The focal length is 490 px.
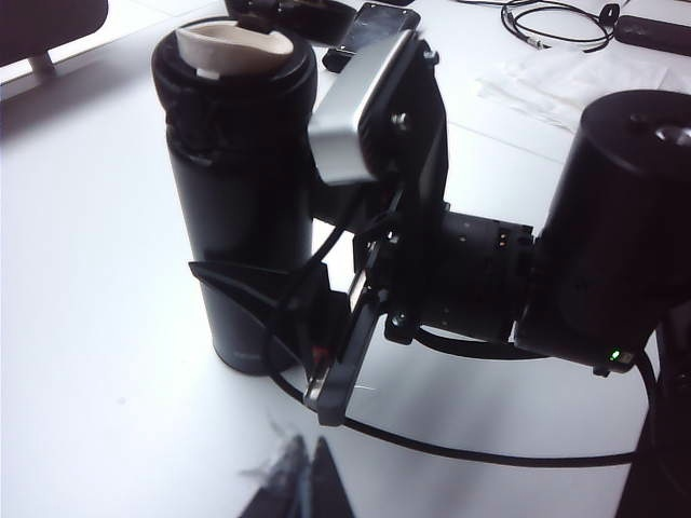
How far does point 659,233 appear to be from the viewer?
150 millimetres

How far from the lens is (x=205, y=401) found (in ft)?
0.996

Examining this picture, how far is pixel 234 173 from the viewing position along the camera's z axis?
0.655ft

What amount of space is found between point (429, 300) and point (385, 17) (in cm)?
56.6

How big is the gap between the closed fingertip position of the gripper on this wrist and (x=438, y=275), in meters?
0.128

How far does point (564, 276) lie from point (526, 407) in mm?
156

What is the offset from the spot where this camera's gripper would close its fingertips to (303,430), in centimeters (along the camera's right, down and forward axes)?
(-2.1, 6.4, 19.9)

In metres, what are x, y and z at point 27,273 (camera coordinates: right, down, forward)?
(-0.245, 0.010, 0.368)

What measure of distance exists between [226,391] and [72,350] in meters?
0.109

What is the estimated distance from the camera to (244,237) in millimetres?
226

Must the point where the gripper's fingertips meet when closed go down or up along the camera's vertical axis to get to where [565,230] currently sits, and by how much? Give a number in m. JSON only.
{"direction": "up", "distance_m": 0.049}

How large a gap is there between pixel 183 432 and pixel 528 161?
397 mm

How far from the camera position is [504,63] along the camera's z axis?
0.642 m

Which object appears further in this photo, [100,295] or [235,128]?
[100,295]

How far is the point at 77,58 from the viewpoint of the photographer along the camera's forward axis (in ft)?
1.983

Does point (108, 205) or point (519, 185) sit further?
point (519, 185)

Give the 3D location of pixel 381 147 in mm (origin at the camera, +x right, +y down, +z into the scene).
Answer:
(9, -38, 163)

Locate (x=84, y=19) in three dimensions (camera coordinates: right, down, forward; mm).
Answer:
(-317, -283, 578)

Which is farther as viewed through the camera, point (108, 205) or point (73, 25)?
point (73, 25)

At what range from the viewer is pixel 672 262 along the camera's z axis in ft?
0.514

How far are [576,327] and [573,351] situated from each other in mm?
13

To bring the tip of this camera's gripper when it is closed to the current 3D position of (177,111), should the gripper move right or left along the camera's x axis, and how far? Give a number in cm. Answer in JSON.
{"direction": "left", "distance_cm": 5.7}

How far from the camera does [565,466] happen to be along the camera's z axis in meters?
0.285

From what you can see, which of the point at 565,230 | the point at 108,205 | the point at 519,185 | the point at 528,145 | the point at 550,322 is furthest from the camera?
the point at 528,145

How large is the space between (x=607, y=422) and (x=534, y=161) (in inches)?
10.87

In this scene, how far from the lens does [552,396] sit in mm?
316

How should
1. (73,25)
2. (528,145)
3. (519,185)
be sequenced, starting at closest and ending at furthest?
1. (519,185)
2. (528,145)
3. (73,25)
